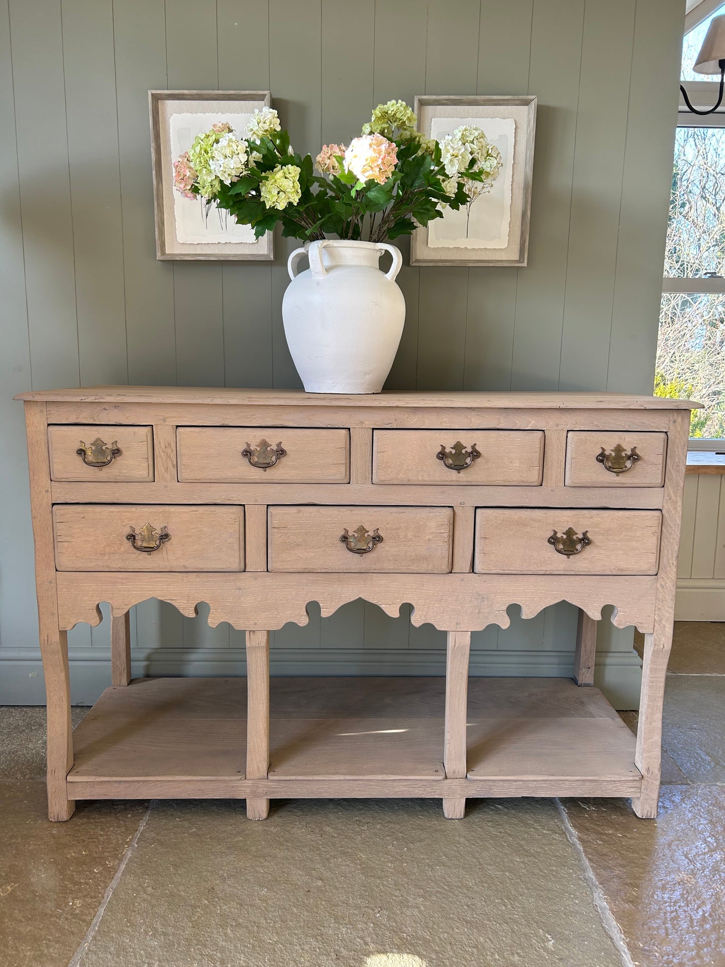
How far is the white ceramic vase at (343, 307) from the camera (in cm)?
157.0
